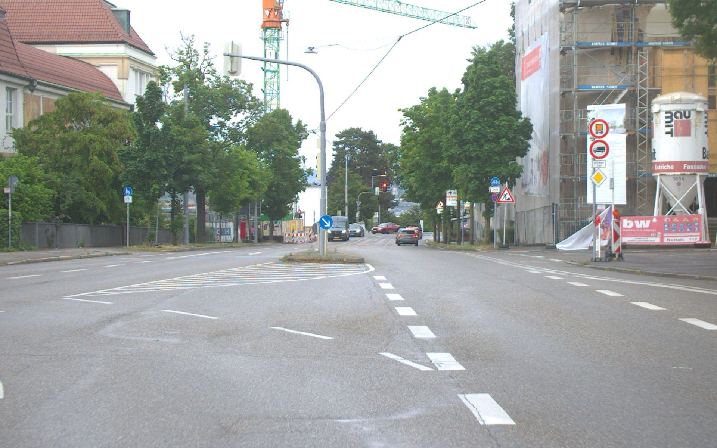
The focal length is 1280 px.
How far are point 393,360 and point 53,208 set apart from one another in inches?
1777

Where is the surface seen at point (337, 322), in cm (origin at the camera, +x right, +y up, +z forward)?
(-25, -131, 1636)

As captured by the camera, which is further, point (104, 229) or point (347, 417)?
point (104, 229)

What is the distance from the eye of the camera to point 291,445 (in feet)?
26.7

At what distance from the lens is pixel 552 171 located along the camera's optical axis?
2512 inches

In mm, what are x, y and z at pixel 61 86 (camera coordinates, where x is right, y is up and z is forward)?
(-17673, 7946, 76672)

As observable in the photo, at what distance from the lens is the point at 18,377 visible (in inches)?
440

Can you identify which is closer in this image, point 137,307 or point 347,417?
point 347,417

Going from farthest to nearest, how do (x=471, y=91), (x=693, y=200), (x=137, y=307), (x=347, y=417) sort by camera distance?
(x=471, y=91), (x=693, y=200), (x=137, y=307), (x=347, y=417)

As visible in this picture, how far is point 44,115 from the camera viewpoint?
74.4m

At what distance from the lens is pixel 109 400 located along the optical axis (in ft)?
32.1

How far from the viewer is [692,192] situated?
54543mm

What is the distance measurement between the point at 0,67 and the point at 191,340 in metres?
55.0

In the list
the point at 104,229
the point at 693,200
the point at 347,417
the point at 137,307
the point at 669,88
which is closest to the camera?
the point at 347,417

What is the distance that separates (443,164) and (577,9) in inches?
683

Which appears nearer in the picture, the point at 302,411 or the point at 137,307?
the point at 302,411

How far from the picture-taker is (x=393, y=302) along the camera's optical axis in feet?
65.7

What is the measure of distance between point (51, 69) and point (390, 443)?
2835 inches

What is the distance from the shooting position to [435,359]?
41.5ft

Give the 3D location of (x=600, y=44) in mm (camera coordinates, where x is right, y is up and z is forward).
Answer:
(11262, 7988, 58898)

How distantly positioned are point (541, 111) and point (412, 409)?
60.4 m

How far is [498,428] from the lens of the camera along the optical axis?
865 cm

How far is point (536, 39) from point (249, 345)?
58778 mm
